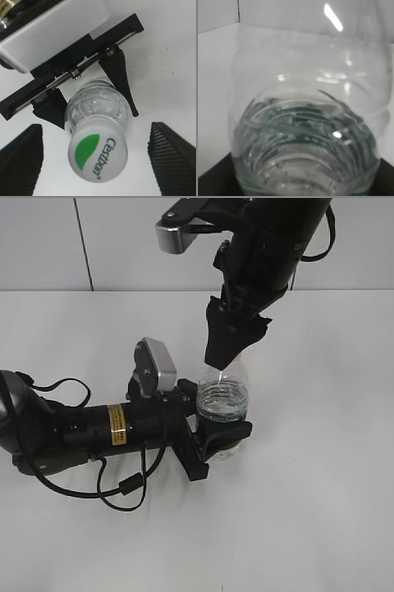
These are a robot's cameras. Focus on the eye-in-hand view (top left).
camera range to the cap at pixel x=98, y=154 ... 11 centimeters
